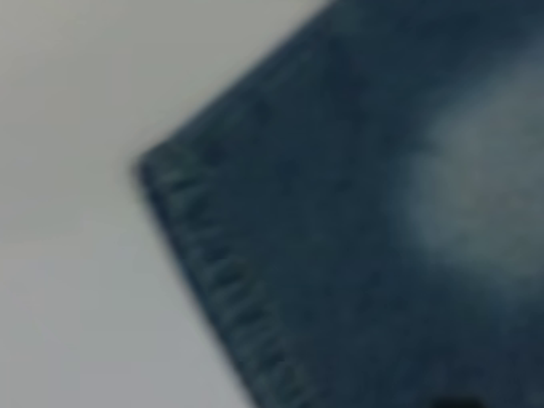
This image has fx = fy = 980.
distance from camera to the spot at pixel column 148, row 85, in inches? That's 16.5 inches.
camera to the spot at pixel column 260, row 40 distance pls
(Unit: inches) Approximately 16.5 inches.
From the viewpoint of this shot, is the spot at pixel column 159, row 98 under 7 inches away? no
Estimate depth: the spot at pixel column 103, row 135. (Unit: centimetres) 41.5 centimetres.
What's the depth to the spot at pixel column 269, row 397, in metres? It's about 0.375 metres away.
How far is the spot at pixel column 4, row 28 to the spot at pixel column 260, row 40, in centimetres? Estimated: 11.2 centimetres.
